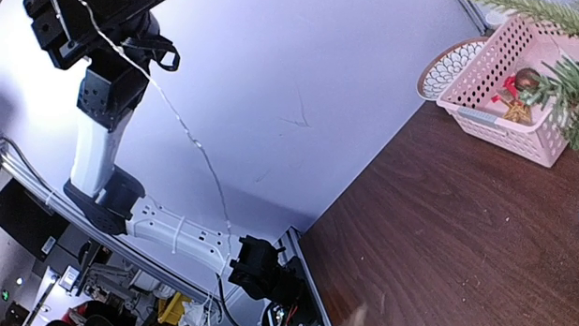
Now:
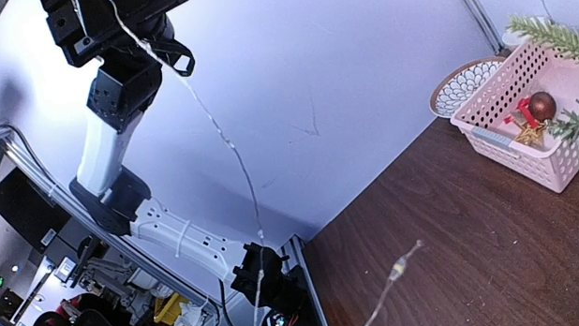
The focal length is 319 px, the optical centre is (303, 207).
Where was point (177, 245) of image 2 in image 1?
[173, 242]
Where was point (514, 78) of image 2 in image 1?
[499, 56]
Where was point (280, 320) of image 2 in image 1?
[280, 312]
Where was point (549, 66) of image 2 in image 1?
[534, 42]
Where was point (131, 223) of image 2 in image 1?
[127, 222]
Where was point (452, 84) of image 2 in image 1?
[438, 67]
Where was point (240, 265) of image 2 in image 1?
[236, 258]
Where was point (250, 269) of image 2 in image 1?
[247, 262]
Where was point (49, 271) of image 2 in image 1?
[53, 281]
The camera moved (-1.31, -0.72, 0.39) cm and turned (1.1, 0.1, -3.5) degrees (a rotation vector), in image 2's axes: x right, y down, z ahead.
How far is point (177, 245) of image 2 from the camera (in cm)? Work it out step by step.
In image 1: (173, 242)
Lens distortion: too large to triangulate
Depth: about 47.9 cm
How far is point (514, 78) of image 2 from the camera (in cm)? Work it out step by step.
In image 1: (499, 56)
Lens distortion: too large to triangulate
Depth: about 44.3 cm
